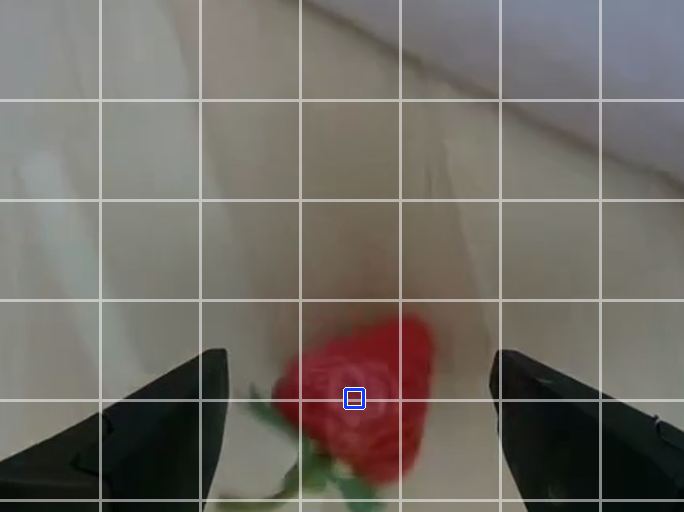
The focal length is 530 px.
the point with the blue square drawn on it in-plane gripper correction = Left by 0.002 m, then down by 0.001 m
